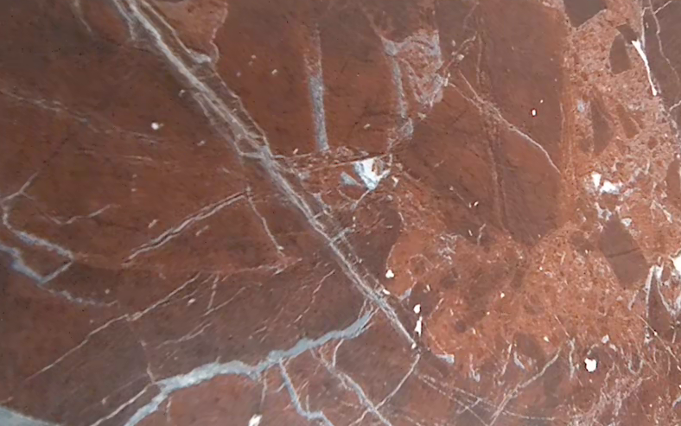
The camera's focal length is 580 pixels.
### i need the depth for pixel (328, 24)
Tell me briefly.
I'd say 19.2 cm.

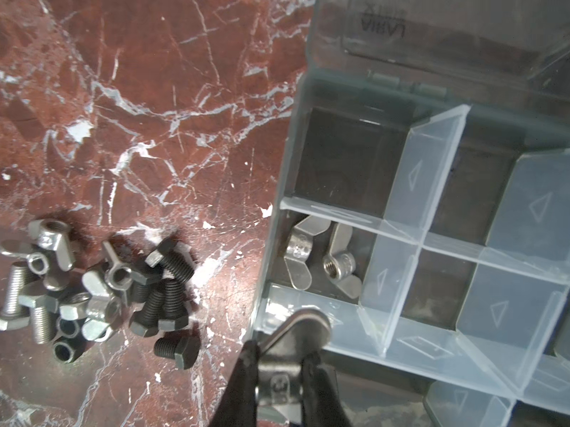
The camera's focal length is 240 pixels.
### i need the depth for pixel (551, 325)
Tell me briefly.
I'd say 12.5 cm.

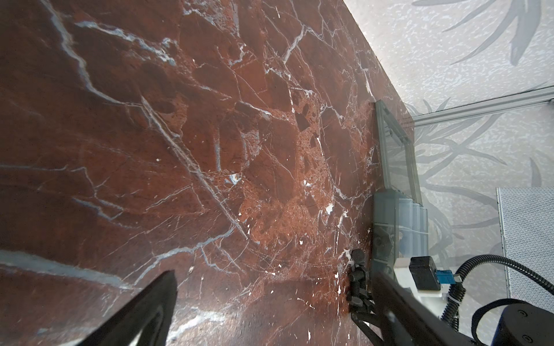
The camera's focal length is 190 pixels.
### i need the depth for pixel (125, 277)
Tell me briefly.
I'd say 12.6 cm.

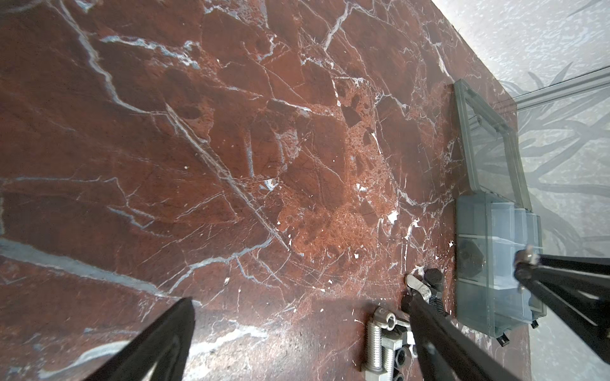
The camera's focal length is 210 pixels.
### i need the depth for pixel (158, 47)
Tell me briefly.
I'd say 14.9 cm.

